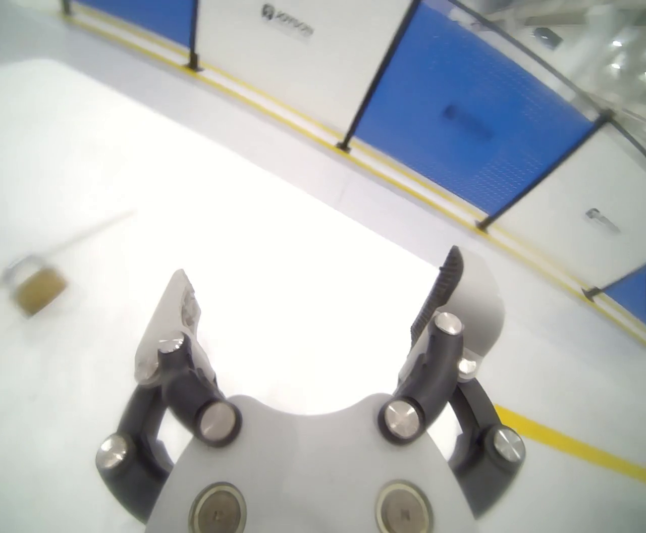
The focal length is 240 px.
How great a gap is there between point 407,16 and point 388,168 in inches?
39.29

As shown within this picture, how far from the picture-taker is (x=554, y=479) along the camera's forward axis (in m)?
0.96

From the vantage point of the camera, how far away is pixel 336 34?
1.57 meters

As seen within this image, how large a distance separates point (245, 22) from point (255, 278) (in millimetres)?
2262

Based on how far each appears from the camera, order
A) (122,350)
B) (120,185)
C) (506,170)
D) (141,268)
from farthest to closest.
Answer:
(506,170) > (120,185) > (141,268) > (122,350)

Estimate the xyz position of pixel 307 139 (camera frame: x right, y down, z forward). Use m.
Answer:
(-0.103, -0.940, 1.893)

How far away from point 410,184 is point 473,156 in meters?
0.51

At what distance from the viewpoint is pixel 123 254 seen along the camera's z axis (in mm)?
285

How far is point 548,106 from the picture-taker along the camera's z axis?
1.50 meters

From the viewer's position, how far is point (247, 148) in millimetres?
1564

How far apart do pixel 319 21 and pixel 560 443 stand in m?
2.84

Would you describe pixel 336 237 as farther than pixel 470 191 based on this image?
No

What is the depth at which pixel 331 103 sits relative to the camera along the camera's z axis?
6.229 feet

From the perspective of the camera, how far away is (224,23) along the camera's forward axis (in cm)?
171.4

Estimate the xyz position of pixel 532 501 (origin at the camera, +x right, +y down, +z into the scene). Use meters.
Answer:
(0.885, 1.008, 0.878)

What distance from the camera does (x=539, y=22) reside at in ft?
4.36

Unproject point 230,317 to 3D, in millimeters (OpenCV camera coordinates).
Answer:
(-107, 71, 291)

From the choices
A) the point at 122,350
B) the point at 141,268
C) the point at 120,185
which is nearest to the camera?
the point at 122,350

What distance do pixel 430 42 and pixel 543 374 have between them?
2158mm

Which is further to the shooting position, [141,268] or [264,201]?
[264,201]

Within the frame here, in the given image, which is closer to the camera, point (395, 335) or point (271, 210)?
point (395, 335)

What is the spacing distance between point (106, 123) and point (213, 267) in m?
0.36

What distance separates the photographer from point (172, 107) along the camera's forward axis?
5.089 feet
